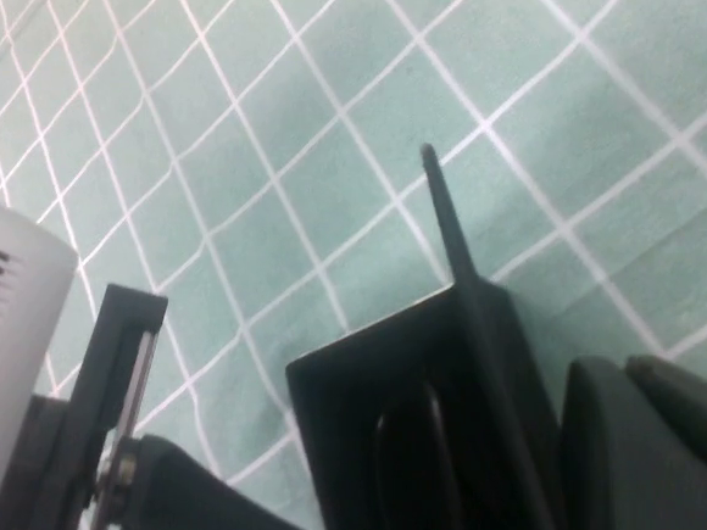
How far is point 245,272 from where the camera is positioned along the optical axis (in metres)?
0.347

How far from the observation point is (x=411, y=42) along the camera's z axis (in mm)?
325

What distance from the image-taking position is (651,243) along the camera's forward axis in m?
0.245

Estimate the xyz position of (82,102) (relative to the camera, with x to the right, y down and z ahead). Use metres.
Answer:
(-0.169, -0.101, 0.463)

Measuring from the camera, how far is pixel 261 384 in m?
0.324

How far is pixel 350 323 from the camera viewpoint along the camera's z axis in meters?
0.305

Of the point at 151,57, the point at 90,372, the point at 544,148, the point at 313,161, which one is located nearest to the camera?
the point at 90,372

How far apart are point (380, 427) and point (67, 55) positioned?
36.8 centimetres

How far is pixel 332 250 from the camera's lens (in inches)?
12.61

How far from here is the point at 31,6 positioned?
20.82 inches

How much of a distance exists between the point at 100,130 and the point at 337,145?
18.4 cm

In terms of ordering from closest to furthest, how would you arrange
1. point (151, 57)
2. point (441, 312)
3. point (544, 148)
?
point (441, 312)
point (544, 148)
point (151, 57)

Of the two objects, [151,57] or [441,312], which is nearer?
[441,312]

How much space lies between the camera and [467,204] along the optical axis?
0.945ft

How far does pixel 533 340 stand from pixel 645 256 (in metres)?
0.046

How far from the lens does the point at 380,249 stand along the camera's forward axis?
0.306 m

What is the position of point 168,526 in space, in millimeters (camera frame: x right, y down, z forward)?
(-52, 75, 209)

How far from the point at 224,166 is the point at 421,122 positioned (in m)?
0.113

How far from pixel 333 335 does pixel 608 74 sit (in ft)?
0.473

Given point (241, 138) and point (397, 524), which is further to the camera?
point (241, 138)

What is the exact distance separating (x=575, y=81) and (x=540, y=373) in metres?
0.108

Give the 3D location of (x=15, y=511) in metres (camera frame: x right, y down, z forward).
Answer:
(-0.084, 0.061, 0.182)

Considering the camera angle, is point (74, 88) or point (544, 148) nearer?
point (544, 148)
